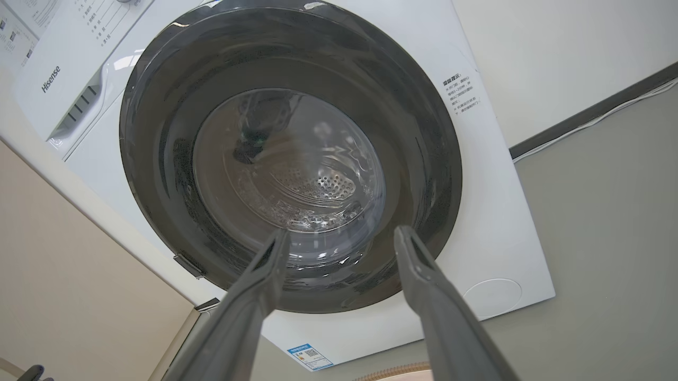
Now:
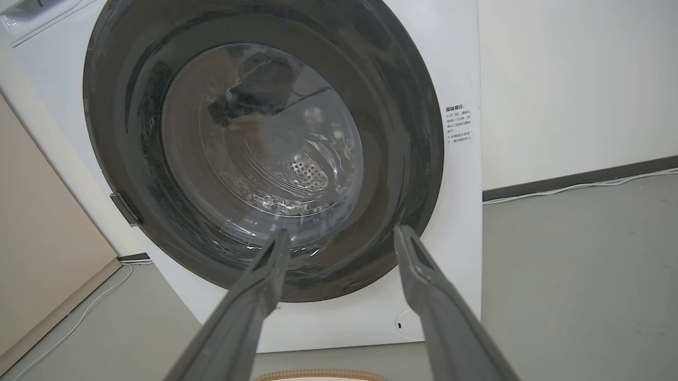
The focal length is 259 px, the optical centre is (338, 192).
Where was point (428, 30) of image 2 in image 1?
[399, 18]
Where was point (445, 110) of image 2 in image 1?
[442, 85]
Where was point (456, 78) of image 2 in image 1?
[443, 51]
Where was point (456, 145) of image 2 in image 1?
[465, 114]
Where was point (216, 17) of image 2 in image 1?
[210, 78]
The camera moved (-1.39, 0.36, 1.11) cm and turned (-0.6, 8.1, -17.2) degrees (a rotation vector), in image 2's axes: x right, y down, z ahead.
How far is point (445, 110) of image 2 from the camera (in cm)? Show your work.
Same point in image 1: (442, 85)
Lens distortion: small
Without the rotation = (442, 85) rotated by (0.6, -8.1, 17.2) degrees = (428, 116)
Shift in x = 428 - 445 = -17 px
Pixels from centre = 428 - 338 = 90 px
Depth = (focal length × move right - pixels from centre × move ahead) / shift = (259 × (-1.39) - 90 × 1.11) / (-17) = (-360.01 - 99.9) / (-17) = -459.91 / (-17) = 27.1 cm
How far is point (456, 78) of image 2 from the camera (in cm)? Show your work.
Same point in image 1: (443, 51)
Lens distortion: small
Without the rotation = (443, 51) rotated by (0.6, -8.1, 17.2) degrees = (438, 86)
Shift in x = 438 - 456 = -18 px
Pixels from centre = 438 - 338 = 100 px
Depth = (focal length × move right - pixels from centre × move ahead) / shift = (259 × (-1.39) - 100 × 1.11) / (-18) = (-360.01 - 111) / (-18) = -471.01 / (-18) = 26.2 cm
